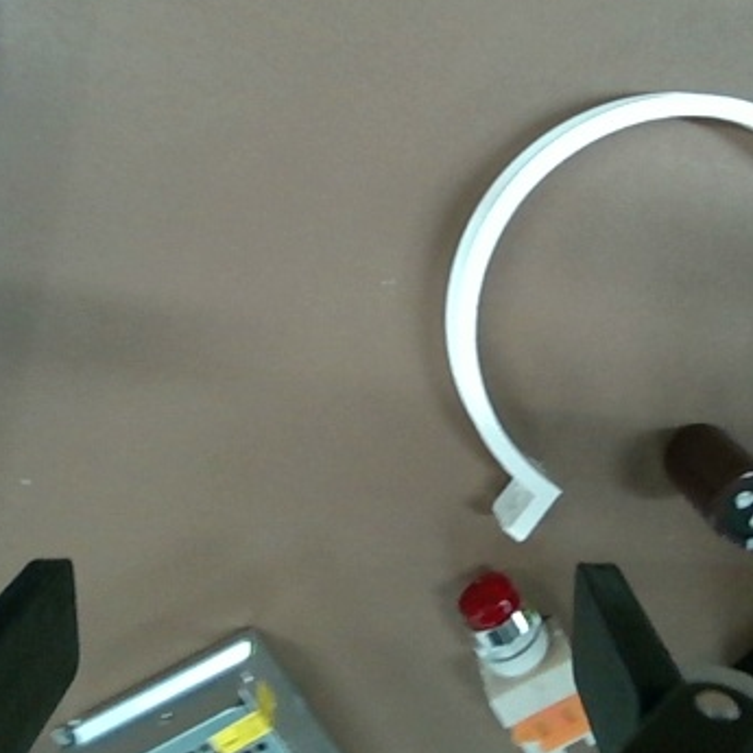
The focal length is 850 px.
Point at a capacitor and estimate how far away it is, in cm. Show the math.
Pixel: (747, 500)
Edges: (703, 516), (750, 456)
Size in the image = sqrt((750 - 703)^2 + (516 - 456)^2) = 76 px
True size: about 2.8 cm
Distance from the camera = focal length * true size / size in the image = 850 * 2.8 / 76 = 31.3 cm
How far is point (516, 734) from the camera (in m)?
0.331
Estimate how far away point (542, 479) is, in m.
0.312
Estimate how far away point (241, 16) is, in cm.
29.4
